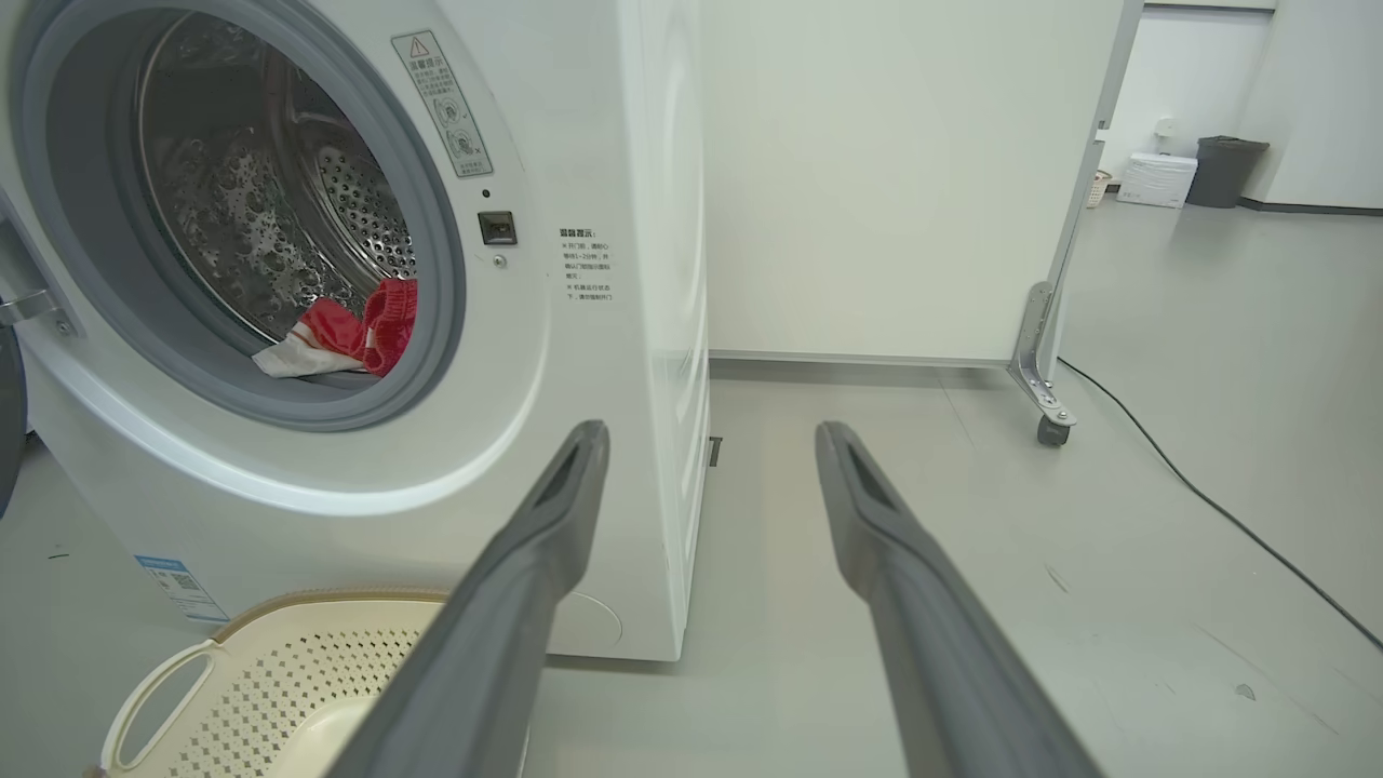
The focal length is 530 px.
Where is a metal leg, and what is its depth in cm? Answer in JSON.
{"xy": [1059, 419], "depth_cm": 84.1}
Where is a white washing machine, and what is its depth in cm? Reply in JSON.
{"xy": [271, 152], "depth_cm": 65.2}
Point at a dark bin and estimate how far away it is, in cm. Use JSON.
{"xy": [1226, 155], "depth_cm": 243.9}
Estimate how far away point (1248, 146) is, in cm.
239.0
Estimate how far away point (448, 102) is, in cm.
29.8
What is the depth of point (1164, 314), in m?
1.326
